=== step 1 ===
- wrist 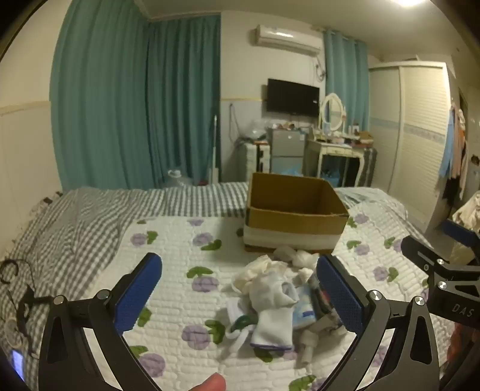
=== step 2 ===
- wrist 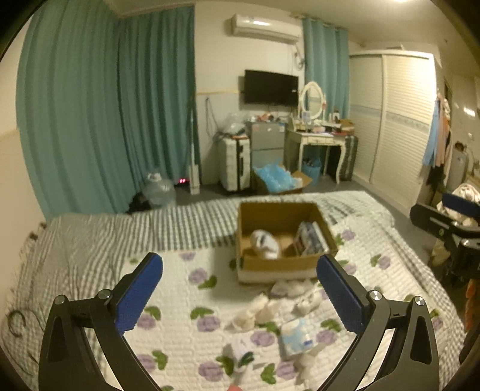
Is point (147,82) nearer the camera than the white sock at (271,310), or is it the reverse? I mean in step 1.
white sock at (271,310)
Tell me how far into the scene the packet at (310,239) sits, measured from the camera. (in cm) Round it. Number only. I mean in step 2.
41
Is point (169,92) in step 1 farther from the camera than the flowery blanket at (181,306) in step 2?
Yes
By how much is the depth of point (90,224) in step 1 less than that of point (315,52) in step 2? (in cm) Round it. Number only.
137
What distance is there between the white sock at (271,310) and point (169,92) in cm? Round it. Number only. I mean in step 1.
238
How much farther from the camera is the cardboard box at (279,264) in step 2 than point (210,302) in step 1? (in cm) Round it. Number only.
6
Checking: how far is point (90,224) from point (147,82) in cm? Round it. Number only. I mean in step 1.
211
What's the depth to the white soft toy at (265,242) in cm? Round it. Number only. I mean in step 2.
42
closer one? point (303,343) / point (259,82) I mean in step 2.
point (303,343)
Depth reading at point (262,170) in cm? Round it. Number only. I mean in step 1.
197
